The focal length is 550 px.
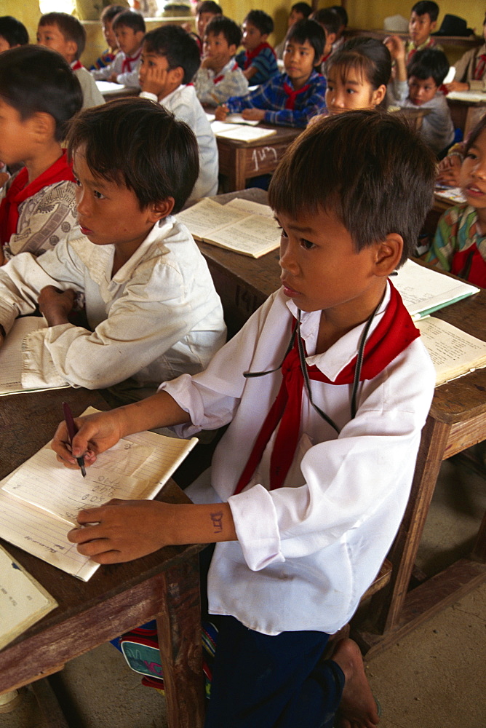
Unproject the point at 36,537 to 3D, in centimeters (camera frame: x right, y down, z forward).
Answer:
(-27, 22, 71)

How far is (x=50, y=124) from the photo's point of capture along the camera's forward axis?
1.63 meters

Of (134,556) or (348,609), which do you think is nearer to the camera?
(134,556)

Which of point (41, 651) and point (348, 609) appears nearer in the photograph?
point (41, 651)

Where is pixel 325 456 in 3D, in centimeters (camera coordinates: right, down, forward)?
(11, 13, 76)

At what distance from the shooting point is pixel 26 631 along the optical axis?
2.00ft

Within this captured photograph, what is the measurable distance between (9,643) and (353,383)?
22.0 inches

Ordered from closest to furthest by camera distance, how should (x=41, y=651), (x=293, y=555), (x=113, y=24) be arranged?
(x=41, y=651) < (x=293, y=555) < (x=113, y=24)

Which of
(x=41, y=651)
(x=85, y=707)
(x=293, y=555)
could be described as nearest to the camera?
(x=41, y=651)

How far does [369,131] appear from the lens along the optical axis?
2.45 ft

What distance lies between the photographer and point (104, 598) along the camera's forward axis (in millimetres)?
646

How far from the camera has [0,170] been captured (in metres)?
2.73

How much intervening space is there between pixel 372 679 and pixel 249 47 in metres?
5.97

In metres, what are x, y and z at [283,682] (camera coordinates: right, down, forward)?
(0.07, 0.53, 0.91)

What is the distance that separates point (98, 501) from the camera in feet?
2.53

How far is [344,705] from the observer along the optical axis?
1152 mm

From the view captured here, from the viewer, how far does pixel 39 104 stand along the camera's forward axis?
5.26 ft

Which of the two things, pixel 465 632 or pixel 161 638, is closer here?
pixel 161 638

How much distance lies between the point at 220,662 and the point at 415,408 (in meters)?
0.55

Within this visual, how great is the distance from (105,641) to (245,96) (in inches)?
161

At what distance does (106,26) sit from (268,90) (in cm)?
324

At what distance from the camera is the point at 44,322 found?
1.31m

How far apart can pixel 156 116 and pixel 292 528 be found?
2.80 ft
